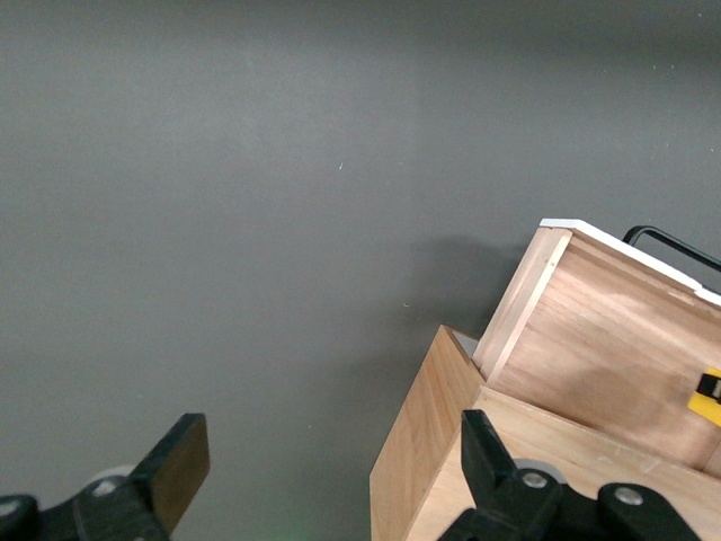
How far away along the pointing direction is the black bar handle from the gripper fingertips? 28.3 centimeters.
Quick one: lateral offset from the jaws to the black bar handle? Right by 32.0 centimeters.
Vertical misalignment, gripper frame, to the black bar handle: how much and which way? Up by 7.4 centimeters.
